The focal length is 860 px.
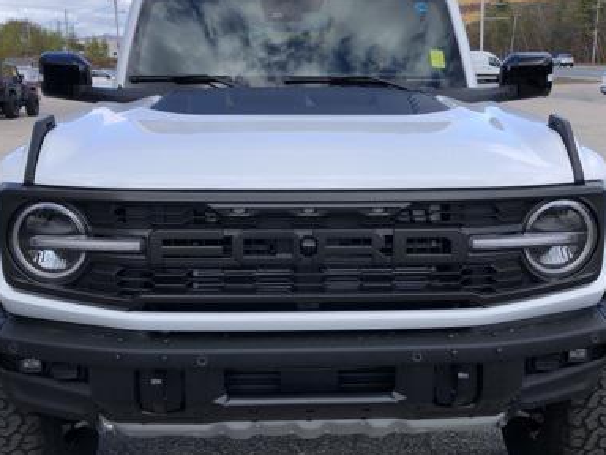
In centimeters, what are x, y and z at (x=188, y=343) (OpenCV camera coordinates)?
(-30, 30, 224)

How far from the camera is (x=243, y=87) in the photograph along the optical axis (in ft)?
11.6

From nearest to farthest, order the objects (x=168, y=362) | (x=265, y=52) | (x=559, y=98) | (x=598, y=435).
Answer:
(x=168, y=362), (x=598, y=435), (x=265, y=52), (x=559, y=98)

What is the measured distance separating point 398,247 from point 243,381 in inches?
21.3

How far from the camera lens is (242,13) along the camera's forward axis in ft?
12.8

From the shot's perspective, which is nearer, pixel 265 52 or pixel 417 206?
pixel 417 206

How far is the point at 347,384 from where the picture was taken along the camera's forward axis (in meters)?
2.30

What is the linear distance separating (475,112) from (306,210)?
1026mm

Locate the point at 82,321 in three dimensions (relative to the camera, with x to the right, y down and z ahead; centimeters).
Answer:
(-58, 25, 229)

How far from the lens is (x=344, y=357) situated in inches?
86.8

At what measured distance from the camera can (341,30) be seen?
385cm

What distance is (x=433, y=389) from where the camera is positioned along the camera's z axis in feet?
7.47

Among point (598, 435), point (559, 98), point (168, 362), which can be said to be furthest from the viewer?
point (559, 98)

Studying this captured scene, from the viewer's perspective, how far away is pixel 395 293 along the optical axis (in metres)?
2.27

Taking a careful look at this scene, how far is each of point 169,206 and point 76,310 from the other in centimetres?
37

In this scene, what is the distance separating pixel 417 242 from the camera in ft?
7.47

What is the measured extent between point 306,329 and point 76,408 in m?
0.67

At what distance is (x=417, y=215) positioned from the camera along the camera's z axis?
230 centimetres

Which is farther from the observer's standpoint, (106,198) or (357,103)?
(357,103)

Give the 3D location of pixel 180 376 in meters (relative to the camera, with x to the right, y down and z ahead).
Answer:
(-0.32, 0.39, 2.26)

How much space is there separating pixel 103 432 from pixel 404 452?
132 cm

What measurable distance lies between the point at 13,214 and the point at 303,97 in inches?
49.5

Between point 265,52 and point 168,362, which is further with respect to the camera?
point 265,52
